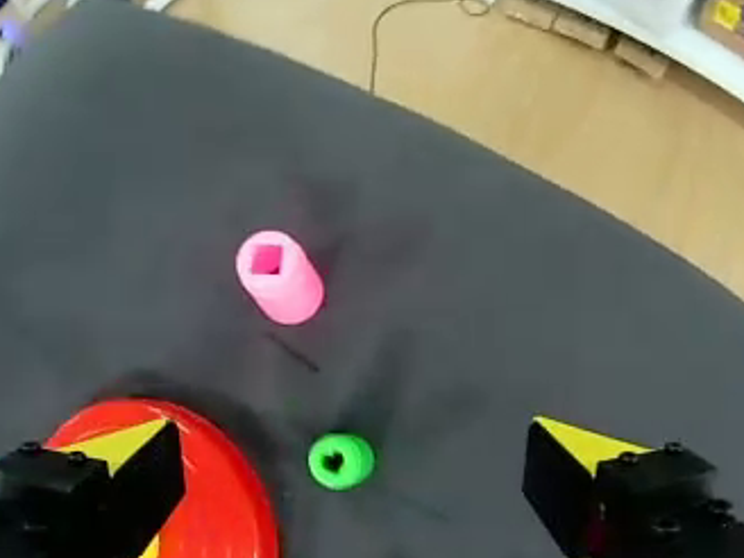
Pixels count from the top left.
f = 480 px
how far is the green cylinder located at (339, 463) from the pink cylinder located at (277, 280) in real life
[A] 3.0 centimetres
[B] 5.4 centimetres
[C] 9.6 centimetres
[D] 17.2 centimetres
[C]
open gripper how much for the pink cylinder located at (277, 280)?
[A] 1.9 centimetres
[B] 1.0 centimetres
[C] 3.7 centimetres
[C]
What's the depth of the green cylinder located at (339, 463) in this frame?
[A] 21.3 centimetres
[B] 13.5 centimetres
[A]
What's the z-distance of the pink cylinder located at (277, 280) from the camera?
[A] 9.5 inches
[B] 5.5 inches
[A]
